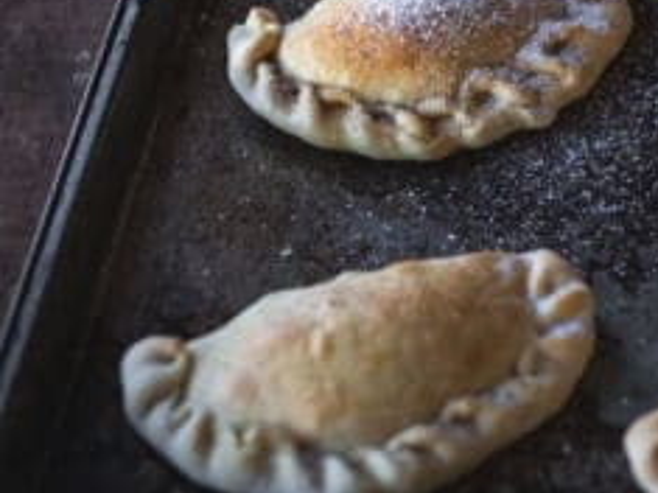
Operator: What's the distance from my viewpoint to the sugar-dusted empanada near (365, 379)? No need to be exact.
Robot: 0.63 meters.
